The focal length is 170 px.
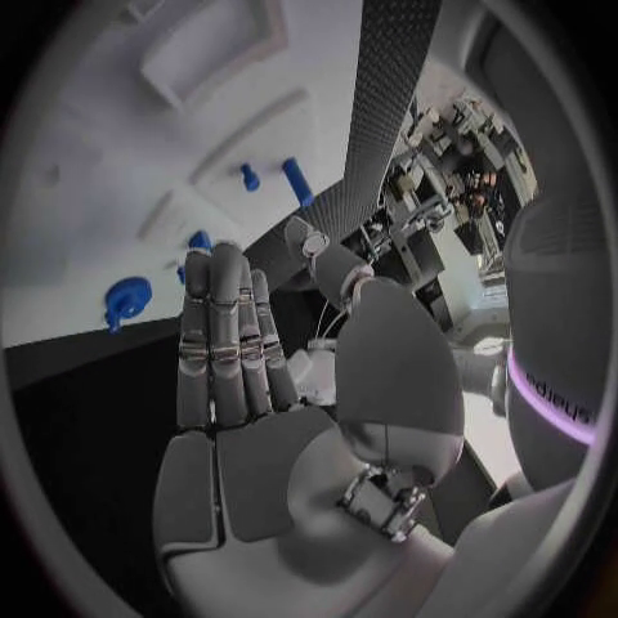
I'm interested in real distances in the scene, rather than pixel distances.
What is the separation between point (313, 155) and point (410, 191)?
1425mm

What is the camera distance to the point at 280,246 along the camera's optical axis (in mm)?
363

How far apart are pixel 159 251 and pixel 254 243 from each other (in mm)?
164

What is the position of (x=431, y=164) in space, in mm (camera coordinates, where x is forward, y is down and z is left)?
(1763, -1676, -1850)

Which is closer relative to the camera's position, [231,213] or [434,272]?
[231,213]

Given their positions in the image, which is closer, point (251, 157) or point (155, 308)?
point (251, 157)

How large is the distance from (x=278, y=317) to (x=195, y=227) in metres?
1.63

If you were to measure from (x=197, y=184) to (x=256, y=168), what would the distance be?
5.5 centimetres

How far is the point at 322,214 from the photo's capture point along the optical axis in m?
0.34

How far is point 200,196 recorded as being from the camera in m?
0.12

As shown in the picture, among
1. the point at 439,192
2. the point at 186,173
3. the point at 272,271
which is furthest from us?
the point at 439,192

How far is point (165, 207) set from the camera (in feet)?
0.36

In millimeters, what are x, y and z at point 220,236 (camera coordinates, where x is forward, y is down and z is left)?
(191, -71, 103)

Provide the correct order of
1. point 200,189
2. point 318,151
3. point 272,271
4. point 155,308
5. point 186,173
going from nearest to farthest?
point 186,173 → point 200,189 → point 318,151 → point 155,308 → point 272,271

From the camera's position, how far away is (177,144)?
7.6cm

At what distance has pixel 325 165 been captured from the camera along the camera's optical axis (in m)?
0.20

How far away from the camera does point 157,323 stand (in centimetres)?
27.5

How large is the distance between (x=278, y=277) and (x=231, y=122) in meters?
0.50

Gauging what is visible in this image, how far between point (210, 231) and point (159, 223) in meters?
0.06

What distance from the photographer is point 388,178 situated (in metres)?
1.02

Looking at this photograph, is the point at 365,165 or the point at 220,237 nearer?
the point at 220,237

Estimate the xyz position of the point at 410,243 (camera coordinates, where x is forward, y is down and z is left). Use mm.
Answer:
(1091, -376, -771)

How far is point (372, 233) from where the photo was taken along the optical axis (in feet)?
5.26
